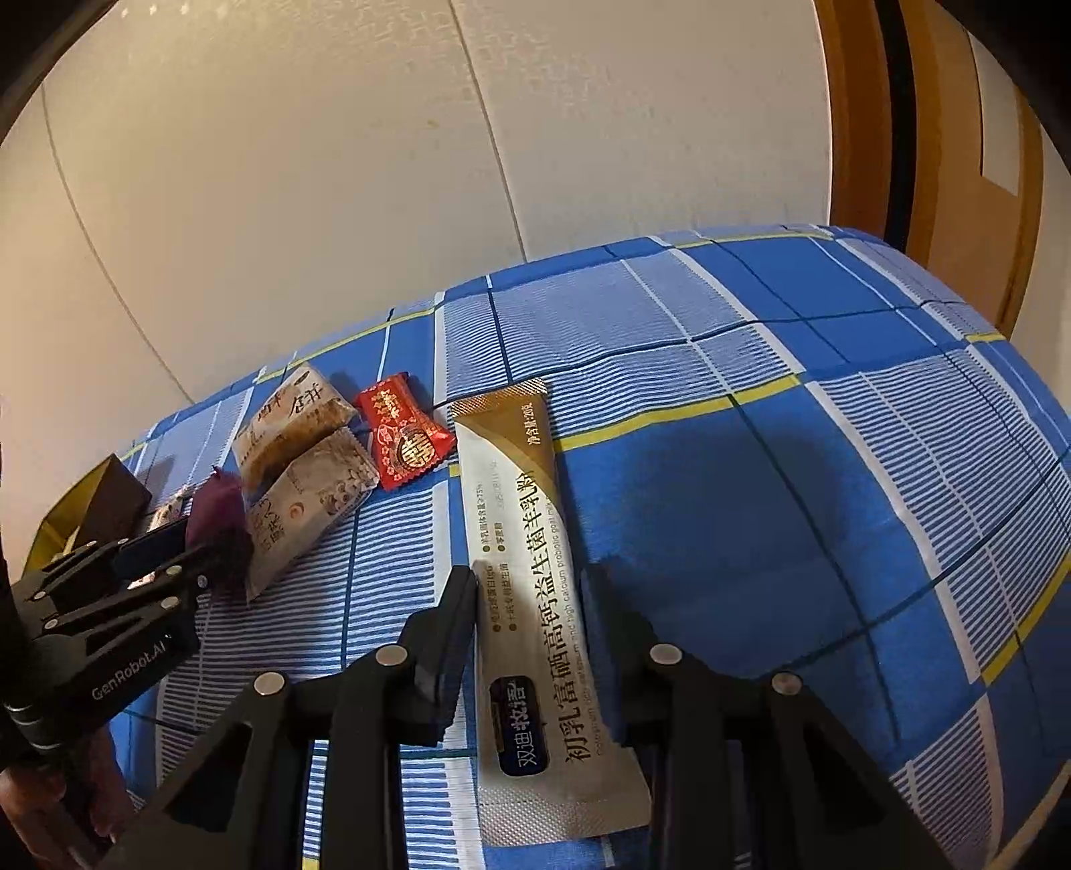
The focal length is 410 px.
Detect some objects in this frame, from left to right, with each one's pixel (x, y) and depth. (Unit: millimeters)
- beige snack packet: [306, 407], 198 mm
- beige snack packet: [335, 475], 173 mm
- red candy packet: [407, 444], 174 mm
- beige snack packet: [551, 769], 88 mm

